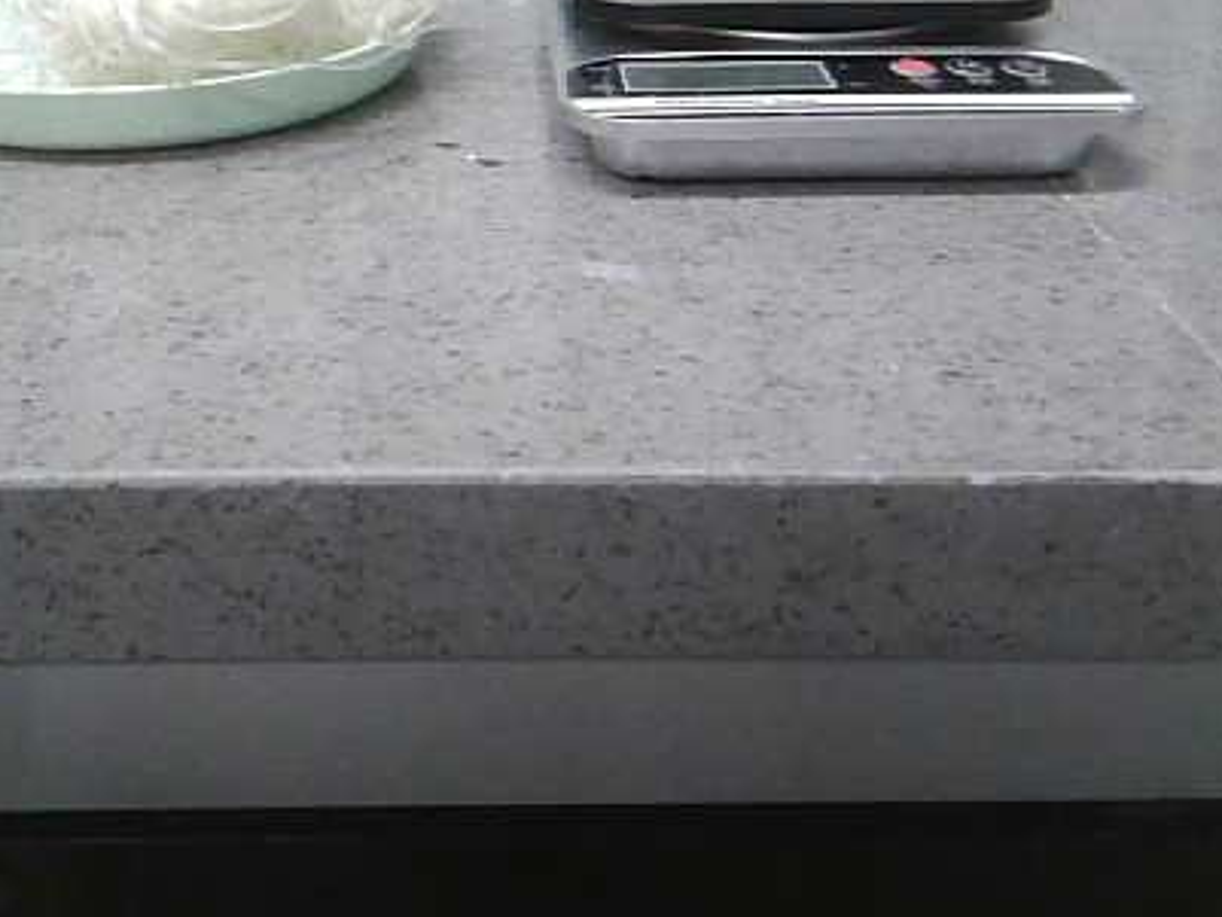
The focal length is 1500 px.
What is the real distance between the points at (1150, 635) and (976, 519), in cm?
4.1
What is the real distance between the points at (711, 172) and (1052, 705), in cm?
14.5
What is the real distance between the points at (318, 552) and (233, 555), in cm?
1.5
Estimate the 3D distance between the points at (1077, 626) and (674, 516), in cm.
7.7
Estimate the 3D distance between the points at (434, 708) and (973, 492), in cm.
11.4
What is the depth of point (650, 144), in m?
0.362
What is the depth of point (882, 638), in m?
0.271
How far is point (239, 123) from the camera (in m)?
0.399
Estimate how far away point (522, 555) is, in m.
0.264
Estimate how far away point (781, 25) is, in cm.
40.7
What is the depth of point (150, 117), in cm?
38.7
